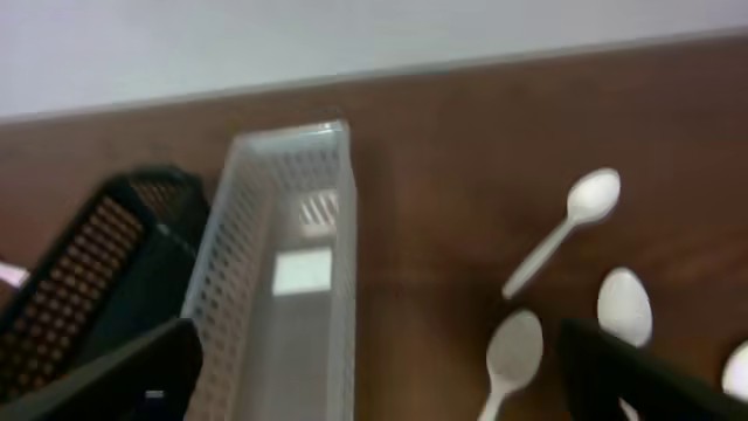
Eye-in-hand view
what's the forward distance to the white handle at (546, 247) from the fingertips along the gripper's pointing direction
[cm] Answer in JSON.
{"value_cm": 23.8}
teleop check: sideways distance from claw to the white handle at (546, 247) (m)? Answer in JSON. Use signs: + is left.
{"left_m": -0.164}
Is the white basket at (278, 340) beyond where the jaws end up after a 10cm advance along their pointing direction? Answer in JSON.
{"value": true}
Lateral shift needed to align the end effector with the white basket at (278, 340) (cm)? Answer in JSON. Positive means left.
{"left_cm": 8.6}
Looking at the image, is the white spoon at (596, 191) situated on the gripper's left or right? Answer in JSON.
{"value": "right"}
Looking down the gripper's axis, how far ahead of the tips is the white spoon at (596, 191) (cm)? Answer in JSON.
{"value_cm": 26.9}
